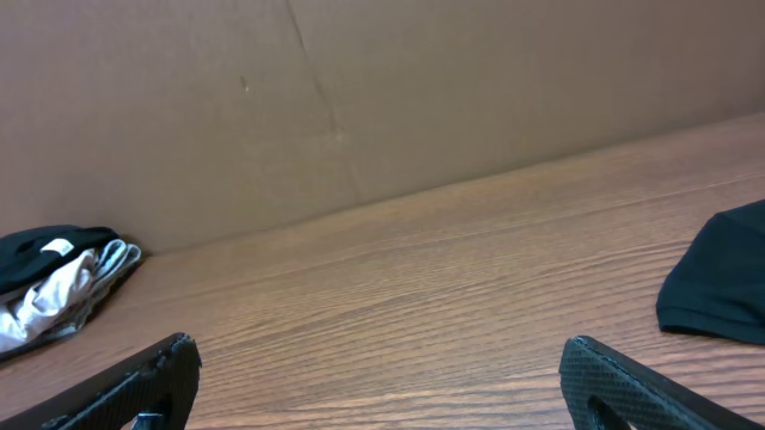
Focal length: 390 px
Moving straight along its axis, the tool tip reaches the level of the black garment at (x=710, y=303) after 16.2 cm.
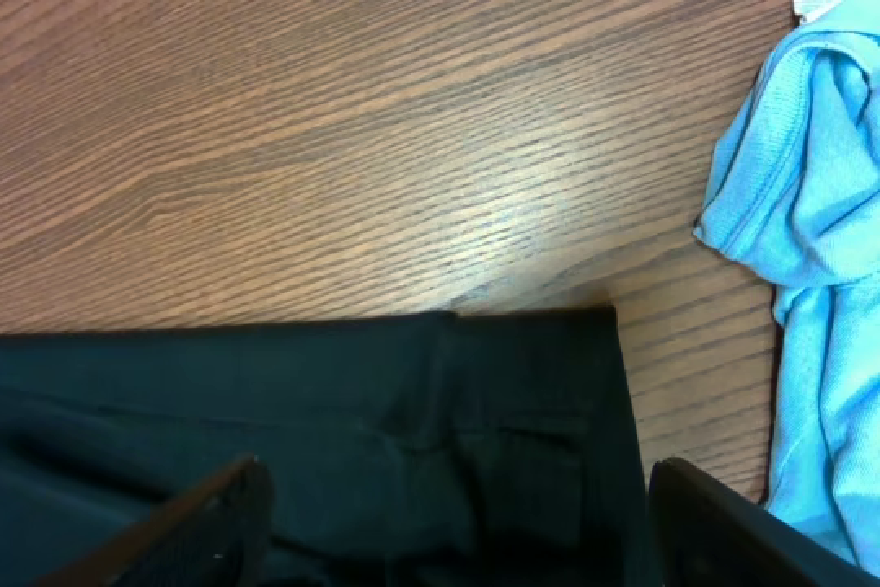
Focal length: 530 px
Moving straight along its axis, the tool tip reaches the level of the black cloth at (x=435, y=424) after 12.8 cm.
